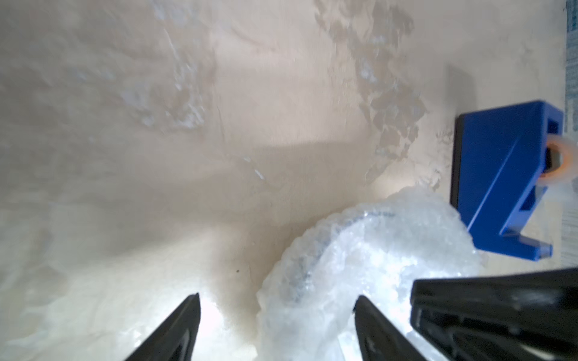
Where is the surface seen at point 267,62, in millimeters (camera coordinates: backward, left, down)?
(-141, 10, -75)

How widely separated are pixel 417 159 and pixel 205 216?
213mm

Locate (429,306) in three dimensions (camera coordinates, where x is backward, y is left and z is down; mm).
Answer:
(-97, -71, 59)

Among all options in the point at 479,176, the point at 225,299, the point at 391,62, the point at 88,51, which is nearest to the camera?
the point at 88,51

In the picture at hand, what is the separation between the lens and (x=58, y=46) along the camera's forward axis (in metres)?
0.099

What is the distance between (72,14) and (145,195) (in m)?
0.091

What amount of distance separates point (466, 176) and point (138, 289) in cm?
33.1

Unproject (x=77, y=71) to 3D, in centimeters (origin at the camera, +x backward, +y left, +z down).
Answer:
(-10.2, 10.5, -5.0)

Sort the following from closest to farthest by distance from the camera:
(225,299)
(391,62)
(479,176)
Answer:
(225,299) → (391,62) → (479,176)

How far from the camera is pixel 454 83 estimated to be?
0.753 ft

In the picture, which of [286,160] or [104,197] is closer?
[104,197]

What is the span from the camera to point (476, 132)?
0.758 ft

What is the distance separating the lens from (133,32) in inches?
4.34

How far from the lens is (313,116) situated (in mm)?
158

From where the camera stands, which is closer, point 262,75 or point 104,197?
point 104,197

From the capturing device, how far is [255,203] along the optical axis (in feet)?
0.473

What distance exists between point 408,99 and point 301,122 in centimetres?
12.5

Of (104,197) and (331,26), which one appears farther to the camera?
(331,26)

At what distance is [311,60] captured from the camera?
0.508 feet

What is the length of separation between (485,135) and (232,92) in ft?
0.905

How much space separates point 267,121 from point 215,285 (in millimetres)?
112

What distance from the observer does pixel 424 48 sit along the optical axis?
0.205m

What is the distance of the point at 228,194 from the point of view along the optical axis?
13.6 centimetres
